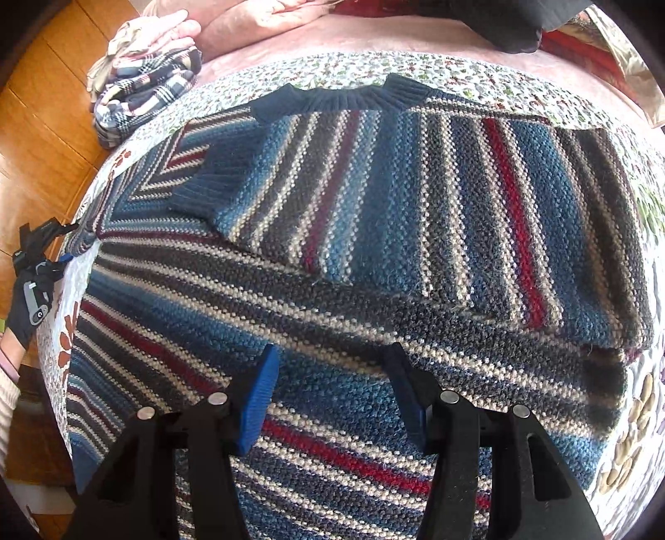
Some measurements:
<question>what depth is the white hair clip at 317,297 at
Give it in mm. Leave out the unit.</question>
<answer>Not in this picture.</answer>
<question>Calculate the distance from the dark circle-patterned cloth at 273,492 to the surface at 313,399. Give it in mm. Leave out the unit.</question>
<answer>Not in this picture.</answer>
<question>Find the knitted sweater. Give the pixel, then the depth in mm.</question>
<answer>374,232, 133 millimeters</answer>
